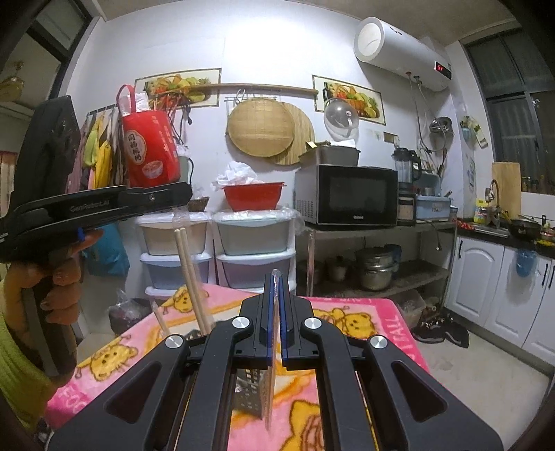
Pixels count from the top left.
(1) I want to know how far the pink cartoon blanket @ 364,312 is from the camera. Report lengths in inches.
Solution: 23.9in
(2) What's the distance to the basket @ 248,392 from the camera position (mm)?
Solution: 255mm
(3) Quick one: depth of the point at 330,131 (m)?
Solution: 1.220m
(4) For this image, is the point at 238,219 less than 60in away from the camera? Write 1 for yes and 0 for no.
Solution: 1
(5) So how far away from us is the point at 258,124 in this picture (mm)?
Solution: 1094mm
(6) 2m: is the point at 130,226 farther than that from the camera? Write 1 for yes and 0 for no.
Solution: 0
